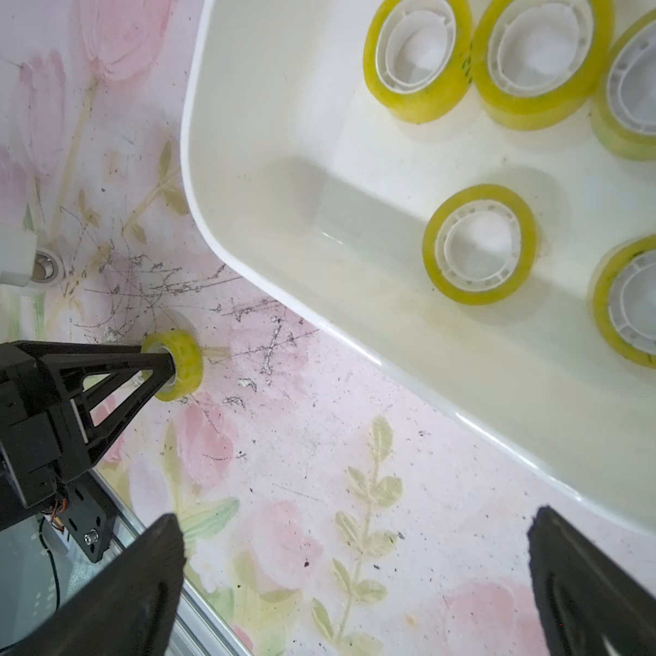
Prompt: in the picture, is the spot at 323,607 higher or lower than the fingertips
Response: lower

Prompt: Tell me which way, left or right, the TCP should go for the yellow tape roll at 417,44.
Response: right

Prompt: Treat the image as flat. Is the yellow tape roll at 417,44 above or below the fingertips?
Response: above

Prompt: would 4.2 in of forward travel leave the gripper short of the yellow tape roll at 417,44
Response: yes

